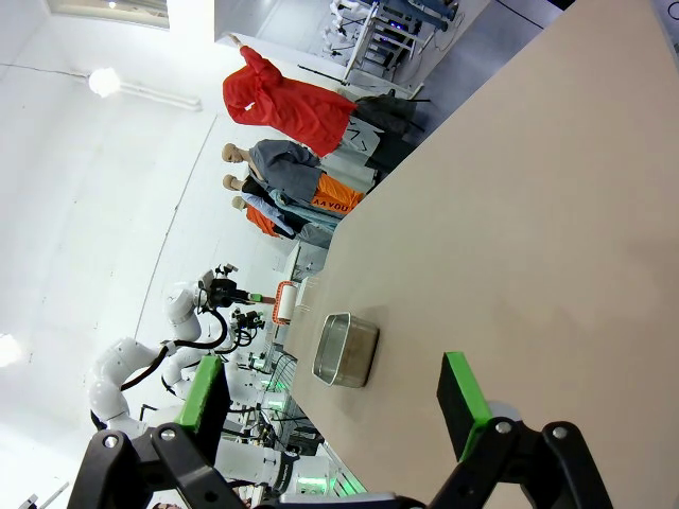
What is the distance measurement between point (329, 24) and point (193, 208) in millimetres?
2362

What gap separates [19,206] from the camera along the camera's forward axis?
9.584 ft

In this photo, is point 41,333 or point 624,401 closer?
point 624,401

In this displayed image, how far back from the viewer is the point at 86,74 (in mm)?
3229

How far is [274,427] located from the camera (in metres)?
2.09

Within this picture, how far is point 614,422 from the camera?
0.18 m

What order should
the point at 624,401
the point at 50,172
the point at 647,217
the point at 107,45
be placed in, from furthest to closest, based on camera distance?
the point at 50,172, the point at 107,45, the point at 647,217, the point at 624,401

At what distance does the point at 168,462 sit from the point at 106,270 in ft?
12.87

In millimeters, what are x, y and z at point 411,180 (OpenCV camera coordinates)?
(133, -154, 713)

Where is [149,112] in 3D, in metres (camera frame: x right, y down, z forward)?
(-2.072, -1.604, 3.580)

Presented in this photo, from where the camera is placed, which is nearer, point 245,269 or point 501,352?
point 501,352

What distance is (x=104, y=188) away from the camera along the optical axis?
3337mm

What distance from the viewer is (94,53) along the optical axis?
291.0cm

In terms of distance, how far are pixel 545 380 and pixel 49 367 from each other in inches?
165.35

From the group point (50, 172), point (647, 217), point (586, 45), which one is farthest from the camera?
point (50, 172)

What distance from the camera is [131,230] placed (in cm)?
342.1

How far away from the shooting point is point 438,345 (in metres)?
0.43

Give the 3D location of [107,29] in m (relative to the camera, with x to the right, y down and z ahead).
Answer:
(-2.159, -2.150, 2.613)

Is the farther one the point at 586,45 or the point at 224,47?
the point at 224,47

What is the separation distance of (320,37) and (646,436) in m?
4.08

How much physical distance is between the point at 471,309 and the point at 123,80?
4.32m

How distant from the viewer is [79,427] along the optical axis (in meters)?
3.01

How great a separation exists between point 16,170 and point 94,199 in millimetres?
1059
